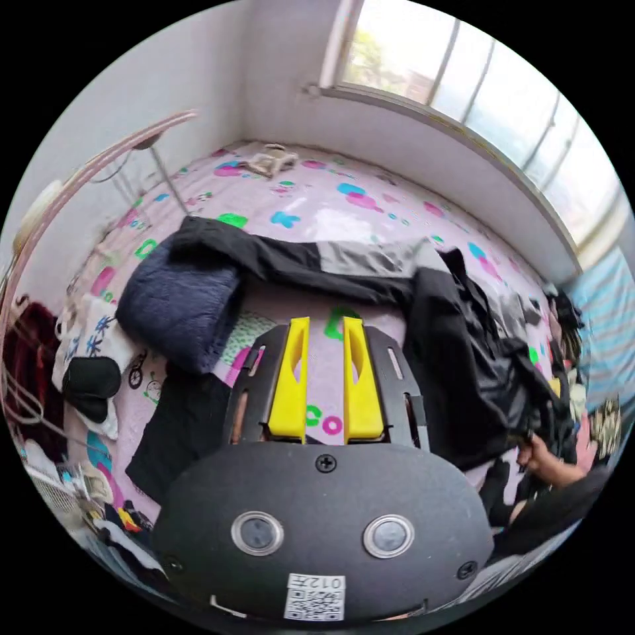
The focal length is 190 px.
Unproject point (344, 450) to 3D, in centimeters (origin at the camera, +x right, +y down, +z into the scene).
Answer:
(0.8, 4.0, 5.0)

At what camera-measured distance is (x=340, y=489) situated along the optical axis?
3.9 cm

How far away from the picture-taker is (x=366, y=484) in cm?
4.0

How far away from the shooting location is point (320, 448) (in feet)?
0.16

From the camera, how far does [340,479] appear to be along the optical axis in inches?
1.65

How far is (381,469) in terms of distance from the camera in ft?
0.14

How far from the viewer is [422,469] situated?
1.65 inches

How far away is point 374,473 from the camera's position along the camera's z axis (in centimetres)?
4.3

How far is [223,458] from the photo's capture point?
0.04 metres

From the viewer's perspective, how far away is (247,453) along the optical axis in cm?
4.7
